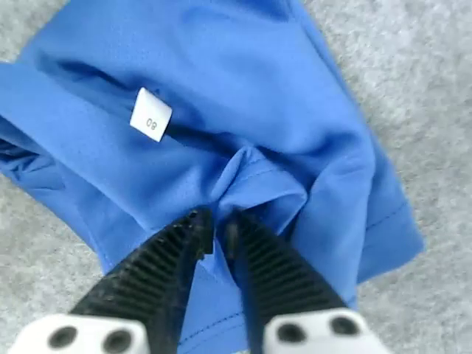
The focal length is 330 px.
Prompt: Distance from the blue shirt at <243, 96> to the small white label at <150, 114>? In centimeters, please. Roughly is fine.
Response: 3 cm

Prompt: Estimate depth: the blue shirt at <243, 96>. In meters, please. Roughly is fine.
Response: 0.12 m

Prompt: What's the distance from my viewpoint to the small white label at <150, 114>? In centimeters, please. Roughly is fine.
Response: 12 cm

